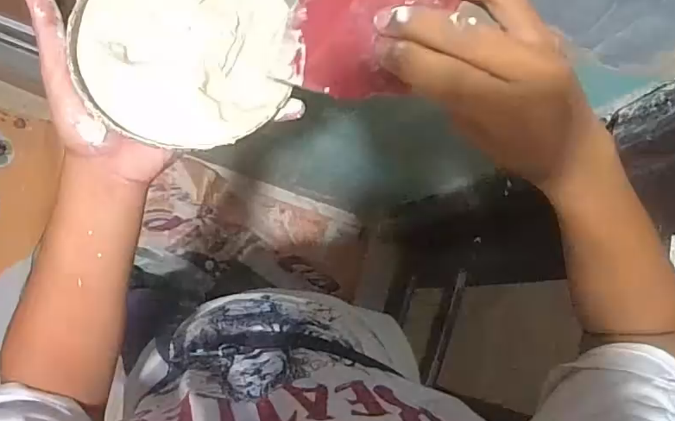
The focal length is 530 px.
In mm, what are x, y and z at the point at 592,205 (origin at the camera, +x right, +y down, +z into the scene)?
(160, 2, 305)

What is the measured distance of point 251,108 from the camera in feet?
1.055

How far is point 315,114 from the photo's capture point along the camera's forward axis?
914 mm

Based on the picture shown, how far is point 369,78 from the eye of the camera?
0.874 feet

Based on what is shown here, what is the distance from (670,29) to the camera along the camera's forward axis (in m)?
0.444

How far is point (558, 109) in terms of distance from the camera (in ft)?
0.767

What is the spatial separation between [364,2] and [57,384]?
34.7 cm

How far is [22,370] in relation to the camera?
1.131 ft

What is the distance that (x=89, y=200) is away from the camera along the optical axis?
320 mm

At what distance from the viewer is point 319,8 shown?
0.973ft

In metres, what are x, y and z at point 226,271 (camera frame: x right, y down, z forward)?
(-0.303, 0.171, 1.442)

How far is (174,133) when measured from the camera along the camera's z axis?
0.299 m

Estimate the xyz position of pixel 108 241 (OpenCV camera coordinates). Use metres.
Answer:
(-0.154, 0.025, 0.337)
